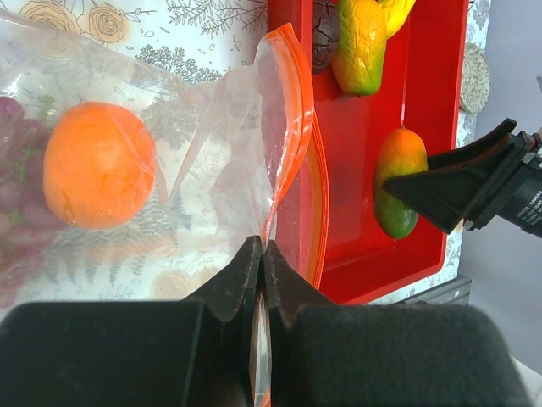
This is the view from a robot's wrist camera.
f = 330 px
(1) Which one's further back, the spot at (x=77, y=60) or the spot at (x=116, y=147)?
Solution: the spot at (x=77, y=60)
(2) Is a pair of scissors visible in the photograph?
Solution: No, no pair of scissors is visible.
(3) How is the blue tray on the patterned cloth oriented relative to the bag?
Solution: The tray is red, not blue.
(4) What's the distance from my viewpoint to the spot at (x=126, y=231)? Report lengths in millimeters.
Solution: 295 millimetres
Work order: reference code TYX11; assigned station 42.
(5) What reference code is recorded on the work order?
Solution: The recorded reference code is TYX11.
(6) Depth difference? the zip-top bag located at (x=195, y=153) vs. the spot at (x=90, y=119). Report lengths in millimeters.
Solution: 97 millimetres
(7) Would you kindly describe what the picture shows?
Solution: Black grippers are working near a clear bag with an orange zip edge, which holds a round orange item and purple grapes, beside a red tray of fruit-like items on a patterned cloth.
